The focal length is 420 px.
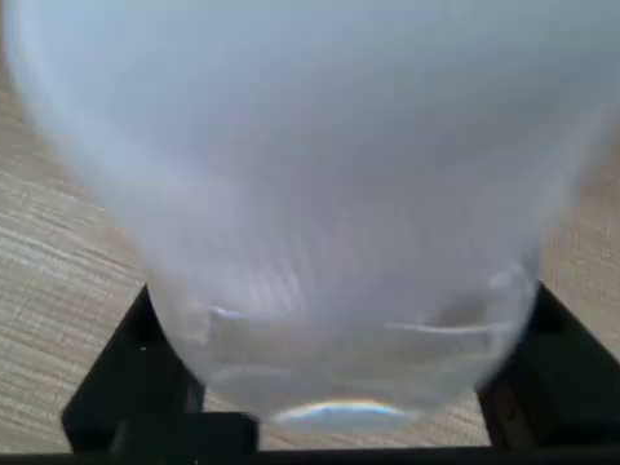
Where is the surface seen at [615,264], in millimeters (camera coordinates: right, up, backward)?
(199, -21, -281)

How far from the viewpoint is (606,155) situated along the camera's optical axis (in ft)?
1.018

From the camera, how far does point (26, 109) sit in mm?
226

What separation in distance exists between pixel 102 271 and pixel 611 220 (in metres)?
0.324

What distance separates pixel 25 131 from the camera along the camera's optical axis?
0.231 meters

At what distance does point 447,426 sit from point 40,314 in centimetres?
21.3

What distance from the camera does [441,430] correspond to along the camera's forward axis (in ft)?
0.717

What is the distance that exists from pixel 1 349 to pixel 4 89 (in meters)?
0.152

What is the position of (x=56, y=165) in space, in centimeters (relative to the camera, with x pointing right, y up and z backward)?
(-14.2, 3.7, -22.7)

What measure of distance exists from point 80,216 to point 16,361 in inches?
3.05

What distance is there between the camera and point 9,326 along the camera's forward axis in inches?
7.70

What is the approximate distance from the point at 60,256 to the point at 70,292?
21 mm

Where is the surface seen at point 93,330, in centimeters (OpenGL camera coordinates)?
(-10.7, -4.8, -20.3)

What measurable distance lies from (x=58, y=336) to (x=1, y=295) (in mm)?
36

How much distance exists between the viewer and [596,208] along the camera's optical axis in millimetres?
294

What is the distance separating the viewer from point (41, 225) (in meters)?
0.215

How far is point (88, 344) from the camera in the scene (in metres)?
0.200

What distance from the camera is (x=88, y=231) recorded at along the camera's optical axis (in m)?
0.219
